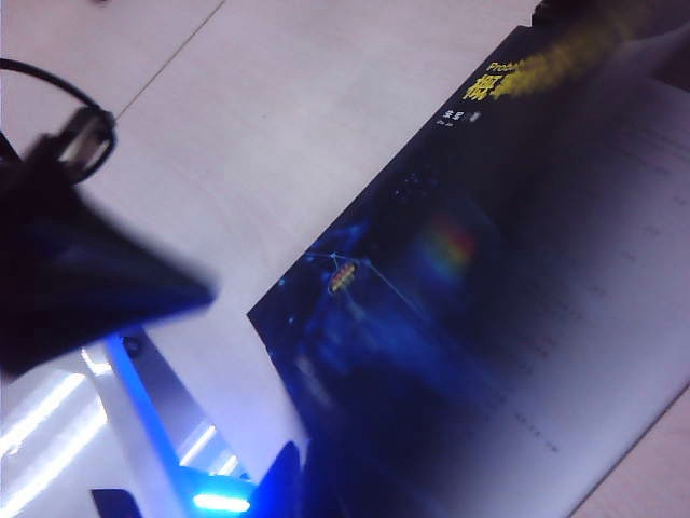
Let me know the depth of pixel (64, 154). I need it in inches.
Around 8.7 inches.
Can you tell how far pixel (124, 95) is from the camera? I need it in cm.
Around 50.5 centimetres.
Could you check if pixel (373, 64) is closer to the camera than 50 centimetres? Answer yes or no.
Yes.
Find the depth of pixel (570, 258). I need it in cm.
Around 24.9 centimetres.
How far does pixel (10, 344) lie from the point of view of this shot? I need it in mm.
Around 184 millimetres.
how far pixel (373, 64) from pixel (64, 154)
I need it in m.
Around 0.243 metres.
